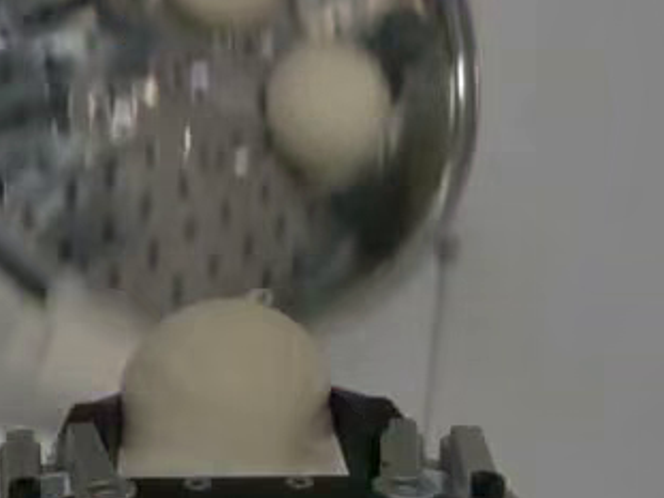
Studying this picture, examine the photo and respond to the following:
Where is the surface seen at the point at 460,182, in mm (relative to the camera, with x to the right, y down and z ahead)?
(66, -35, 394)

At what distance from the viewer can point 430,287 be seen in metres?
0.651

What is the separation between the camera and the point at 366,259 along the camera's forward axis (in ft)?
1.261

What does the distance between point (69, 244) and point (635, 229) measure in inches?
15.94

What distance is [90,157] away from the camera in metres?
0.348

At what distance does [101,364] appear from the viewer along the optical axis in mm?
285

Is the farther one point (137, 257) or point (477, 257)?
point (477, 257)

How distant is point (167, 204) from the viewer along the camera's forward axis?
0.370 metres

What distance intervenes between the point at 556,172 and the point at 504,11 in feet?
0.618

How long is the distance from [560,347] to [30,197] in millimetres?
405

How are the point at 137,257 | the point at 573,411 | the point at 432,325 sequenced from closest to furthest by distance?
the point at 137,257
the point at 573,411
the point at 432,325

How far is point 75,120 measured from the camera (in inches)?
13.61

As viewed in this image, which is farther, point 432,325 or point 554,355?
point 432,325

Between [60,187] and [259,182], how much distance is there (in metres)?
0.114

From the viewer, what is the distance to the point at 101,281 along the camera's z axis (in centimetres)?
34.5

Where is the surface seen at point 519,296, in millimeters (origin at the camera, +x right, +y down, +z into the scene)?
(149, 38, 612)

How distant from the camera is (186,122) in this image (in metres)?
0.380
